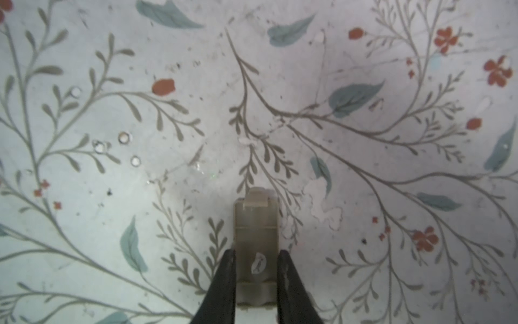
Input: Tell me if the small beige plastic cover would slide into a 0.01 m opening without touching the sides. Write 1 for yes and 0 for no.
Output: 0
